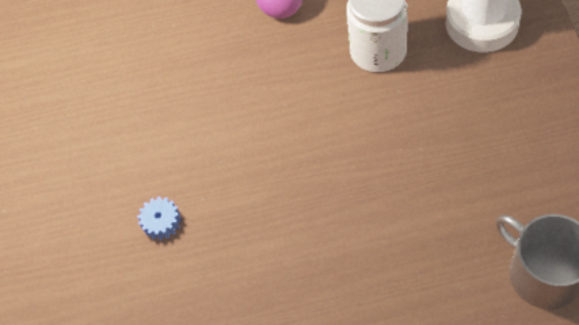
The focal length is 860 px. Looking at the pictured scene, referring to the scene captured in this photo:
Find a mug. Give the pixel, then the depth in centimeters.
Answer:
[549, 259], 100.9 centimeters

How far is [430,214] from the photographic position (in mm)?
1060

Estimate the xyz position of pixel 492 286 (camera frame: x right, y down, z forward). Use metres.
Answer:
(0.241, 0.147, 1.006)

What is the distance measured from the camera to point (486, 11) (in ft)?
3.675

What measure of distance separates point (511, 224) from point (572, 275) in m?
0.105

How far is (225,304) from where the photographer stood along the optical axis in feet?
3.390

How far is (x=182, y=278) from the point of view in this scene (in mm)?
1056

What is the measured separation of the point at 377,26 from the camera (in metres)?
1.083

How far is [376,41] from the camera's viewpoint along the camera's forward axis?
1.105 metres

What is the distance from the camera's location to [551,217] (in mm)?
960

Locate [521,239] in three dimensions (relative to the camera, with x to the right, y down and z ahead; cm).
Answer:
(26.3, 8.7, 96.2)

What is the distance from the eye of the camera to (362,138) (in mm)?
1123

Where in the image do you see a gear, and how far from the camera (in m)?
(159, 218), 1.077 m

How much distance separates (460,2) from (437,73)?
0.106 m
